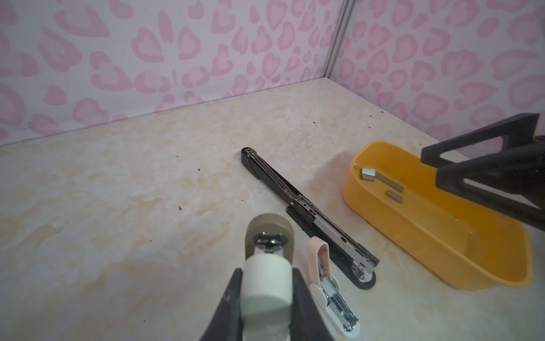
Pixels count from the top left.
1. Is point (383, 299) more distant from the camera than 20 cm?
Yes
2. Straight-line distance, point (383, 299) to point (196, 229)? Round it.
~27 cm
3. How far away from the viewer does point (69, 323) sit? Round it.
~20 cm
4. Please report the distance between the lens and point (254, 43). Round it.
~55 cm
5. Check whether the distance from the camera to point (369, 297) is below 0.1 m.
No
